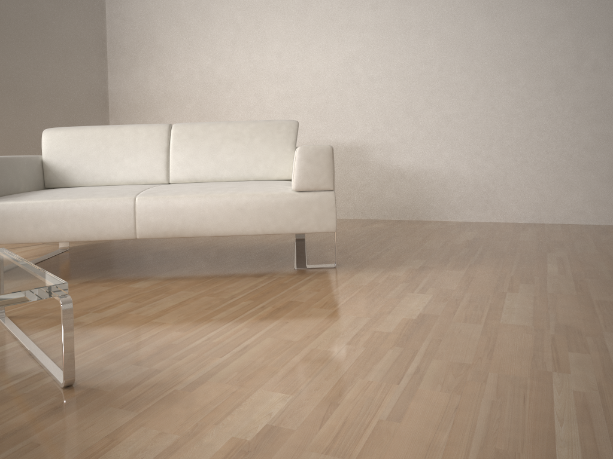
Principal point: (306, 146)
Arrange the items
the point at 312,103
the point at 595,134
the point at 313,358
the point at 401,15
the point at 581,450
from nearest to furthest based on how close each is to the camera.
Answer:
the point at 581,450, the point at 313,358, the point at 595,134, the point at 401,15, the point at 312,103

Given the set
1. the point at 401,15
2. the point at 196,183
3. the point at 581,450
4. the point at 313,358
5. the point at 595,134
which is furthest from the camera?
the point at 401,15

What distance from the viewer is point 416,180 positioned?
3940 mm

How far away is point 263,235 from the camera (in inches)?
136

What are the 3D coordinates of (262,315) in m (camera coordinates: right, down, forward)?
(-0.15, 0.58, 1.78)

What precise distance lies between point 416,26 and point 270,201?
2.21 meters

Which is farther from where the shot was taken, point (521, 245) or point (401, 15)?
point (401, 15)

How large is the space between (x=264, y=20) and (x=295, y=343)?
3390 mm

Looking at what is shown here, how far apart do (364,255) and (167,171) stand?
1.17 m

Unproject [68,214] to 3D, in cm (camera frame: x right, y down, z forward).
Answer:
(-104, 30, 230)

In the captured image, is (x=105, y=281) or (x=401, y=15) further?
(x=401, y=15)

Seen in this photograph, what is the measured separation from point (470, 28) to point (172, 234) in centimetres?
261

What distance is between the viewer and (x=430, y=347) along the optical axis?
4.75 feet

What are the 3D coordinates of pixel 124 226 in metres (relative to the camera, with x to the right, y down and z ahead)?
(-0.80, 0.36, 2.30)

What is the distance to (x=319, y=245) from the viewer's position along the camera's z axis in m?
3.03

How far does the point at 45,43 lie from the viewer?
179 inches

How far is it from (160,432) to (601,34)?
3.52 m

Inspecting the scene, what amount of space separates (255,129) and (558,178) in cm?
210

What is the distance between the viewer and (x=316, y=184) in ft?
7.60

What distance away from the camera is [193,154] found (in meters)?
2.93

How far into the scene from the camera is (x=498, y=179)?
370 cm

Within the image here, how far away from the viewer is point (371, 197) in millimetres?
4086
